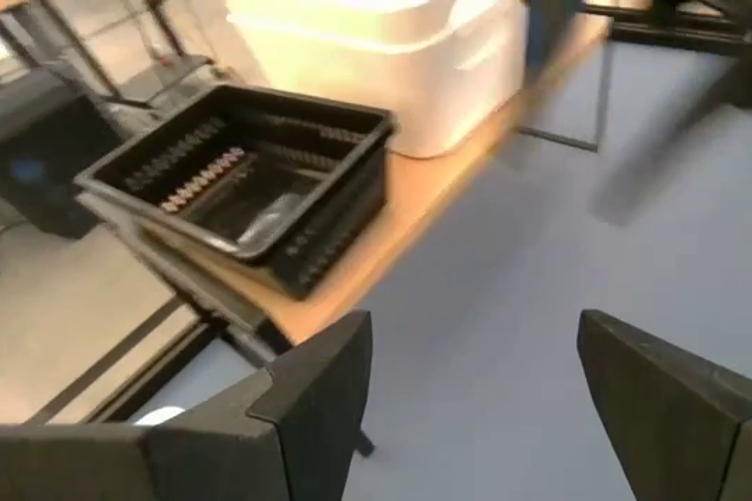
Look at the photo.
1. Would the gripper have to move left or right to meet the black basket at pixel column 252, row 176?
Left.
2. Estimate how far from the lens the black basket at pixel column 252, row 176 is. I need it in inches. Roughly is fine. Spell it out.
Thirteen inches.
